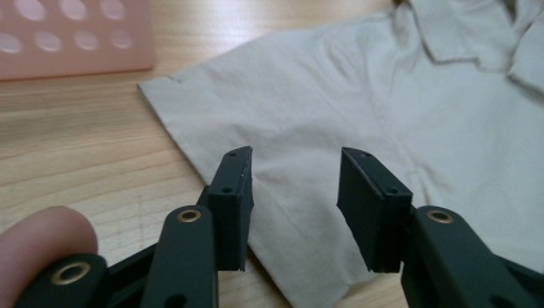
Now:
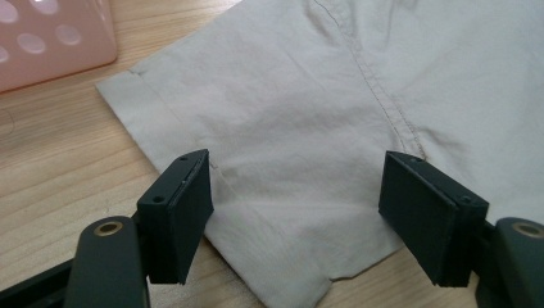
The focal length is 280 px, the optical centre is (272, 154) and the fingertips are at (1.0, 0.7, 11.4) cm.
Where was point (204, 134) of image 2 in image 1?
[239, 142]
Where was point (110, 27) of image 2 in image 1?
[153, 38]
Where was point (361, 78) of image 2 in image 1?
[373, 116]
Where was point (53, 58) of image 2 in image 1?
[99, 56]
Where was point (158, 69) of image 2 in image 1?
[195, 80]
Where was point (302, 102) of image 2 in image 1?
[326, 125]
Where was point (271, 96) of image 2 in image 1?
[299, 118]
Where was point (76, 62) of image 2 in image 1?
[118, 63]
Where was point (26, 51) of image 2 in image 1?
[78, 46]
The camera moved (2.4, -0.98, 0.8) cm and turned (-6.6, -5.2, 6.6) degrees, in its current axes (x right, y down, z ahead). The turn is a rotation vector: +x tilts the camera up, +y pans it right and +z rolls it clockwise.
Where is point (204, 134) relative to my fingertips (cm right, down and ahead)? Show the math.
Same point in image 1: (239, 142)
Lens distortion: small
Without the rotation = (239, 142) rotated by (6.6, 5.2, -6.6) degrees = (261, 112)
Disparity in x = 261 − 204 = 57 px
Pixels from centre = 261 − 272 = -11 px
Depth = (focal length × move right − pixels from centre × move ahead) / disparity = (280 × 2.4 − (-11) × 0.8) / 57 = (672 − (-8.8)) / 57 = 680.8 / 57 = 11.9 cm
Right of the camera = (x − centre x) × depth / focal length = (204 − 272) × 11.9 / 280 = -2.9 cm
Down from the camera = (y − centre y) × depth / focal length = (134 − 154) × 11.9 / 280 = -0.8 cm
From the fingertips = (right, down, depth) − fingertips = (-2.9, -0.8, 11.9) − (1.0, 0.7, 11.4) = (-3.9, -1.5, 0.5) cm
Between the fingers? maybe
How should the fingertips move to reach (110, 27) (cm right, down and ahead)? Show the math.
Same point in image 1: (153, 38)
Lens distortion: small
Without the rotation = (153, 38) rotated by (6.6, 5.2, -6.6) degrees = (162, 17)
Disparity in x = 162 − 110 = 52 px
Pixels from centre = 162 − 272 = -110 px
Depth = (focal length × move right − pixels from centre × move ahead) / disparity = (280 × 2.4 − (-110) × 0.8) / 52 = (672 − (-88)) / 52 = 760 / 52 = 14.6 cm
Right of the camera = (x − centre x) × depth / focal length = (110 − 272) × 14.6 / 280 = -8.4 cm
Down from the camera = (y − centre y) × depth / focal length = (27 − 154) × 14.6 / 280 = -6.6 cm
From the fingertips = (right, down, depth) − fingertips = (-8.4, -6.6, 14.6) − (1.0, 0.7, 11.4) = (-9.4, -7.3, 3.2) cm
Between the fingers? no
